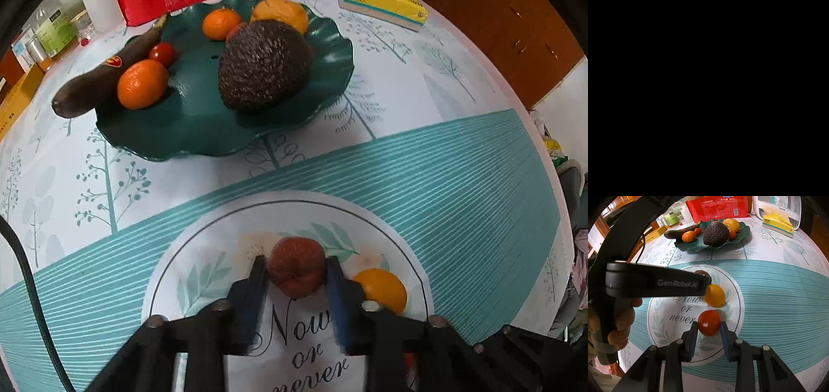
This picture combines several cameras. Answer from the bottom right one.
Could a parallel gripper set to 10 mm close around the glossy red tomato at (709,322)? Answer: No
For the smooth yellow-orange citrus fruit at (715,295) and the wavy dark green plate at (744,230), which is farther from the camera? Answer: The wavy dark green plate
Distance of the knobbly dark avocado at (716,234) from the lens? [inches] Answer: 6.7 in
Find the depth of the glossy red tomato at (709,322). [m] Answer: 0.113 m
